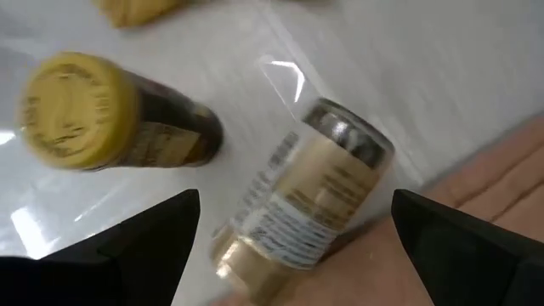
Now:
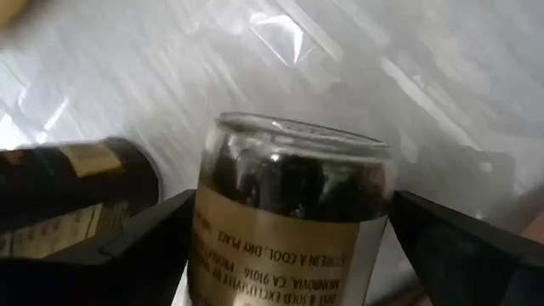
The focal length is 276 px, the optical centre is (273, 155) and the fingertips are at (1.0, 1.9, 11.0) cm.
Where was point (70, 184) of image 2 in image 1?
[189, 115]
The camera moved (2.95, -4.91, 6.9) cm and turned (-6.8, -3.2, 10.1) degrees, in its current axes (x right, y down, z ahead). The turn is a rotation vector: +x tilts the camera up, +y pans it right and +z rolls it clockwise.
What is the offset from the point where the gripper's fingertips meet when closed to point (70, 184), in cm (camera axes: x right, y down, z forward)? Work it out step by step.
Match in image 1: (189, 115)
Lens distortion: small
With the camera's turn undone = (189, 115) rotated by (6.8, 3.2, -10.1) degrees = (195, 96)
Shift in x = 195 - 70 = 125 px
Pixels from centre = 195 - 273 = -78 px
Depth = (focal length * move right - pixels from centre * move ahead) / shift = (276 * 2.95 - (-78) * 6.9) / 125 = (814.2 - (-538.2)) / 125 = 1352.4 / 125 = 10.8 cm
Right of the camera: about -8.1 cm
Down from the camera: about 1.2 cm
From the fingertips = (right, down, depth) - fingertips = (-8.1, 1.2, 10.8) - (1.0, 1.9, 11.0) = (-9.1, -0.7, -0.2) cm
Would closing now pinch that exact spot? no
